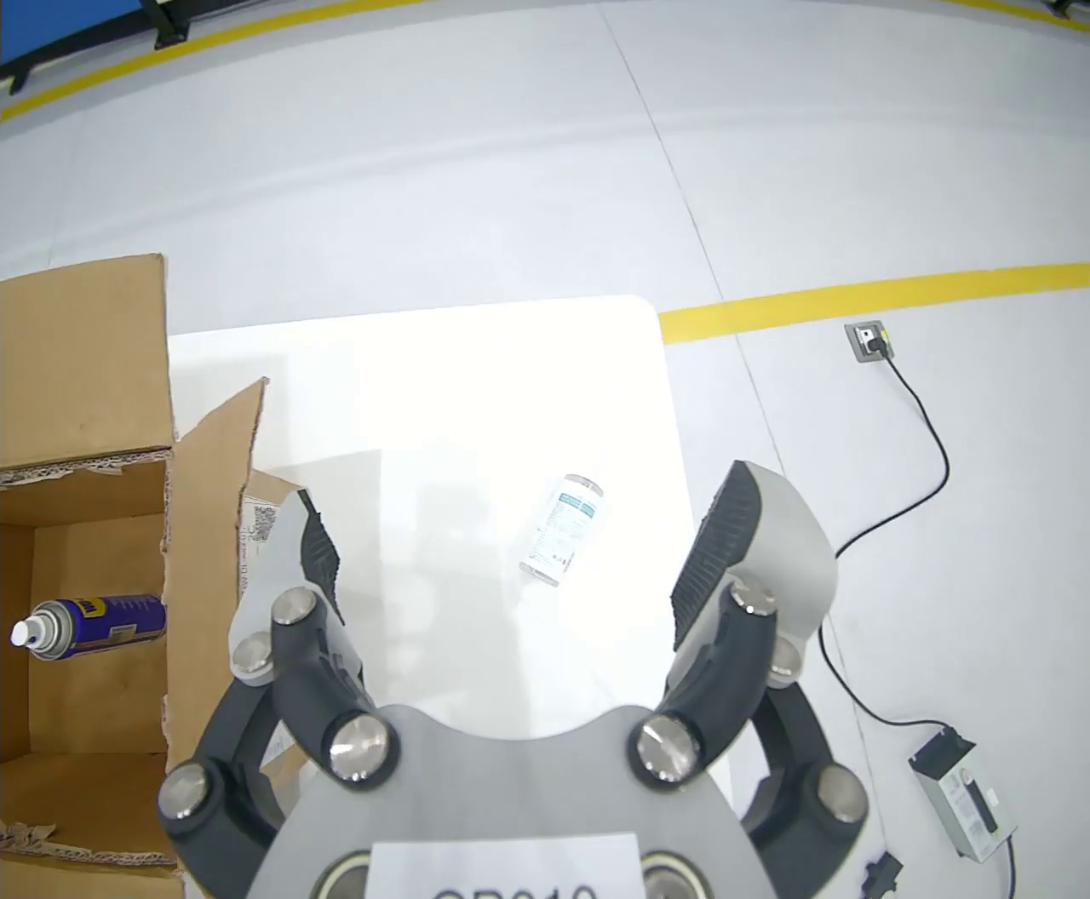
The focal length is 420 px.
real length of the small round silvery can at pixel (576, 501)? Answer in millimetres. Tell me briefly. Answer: I make the small round silvery can at pixel (576, 501) about 91 millimetres.
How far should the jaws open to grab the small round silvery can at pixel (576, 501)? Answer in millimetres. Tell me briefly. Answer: Somewhere near 34 millimetres.
